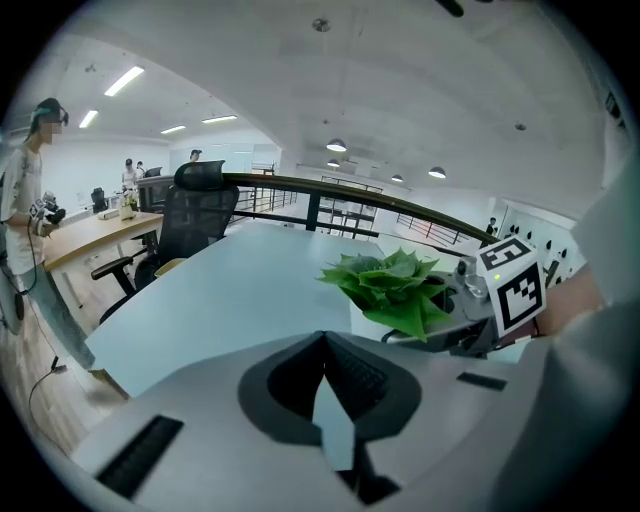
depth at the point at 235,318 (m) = 0.23
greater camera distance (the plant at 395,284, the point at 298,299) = point at 298,299
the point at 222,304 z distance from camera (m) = 0.25
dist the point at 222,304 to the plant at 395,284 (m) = 0.29
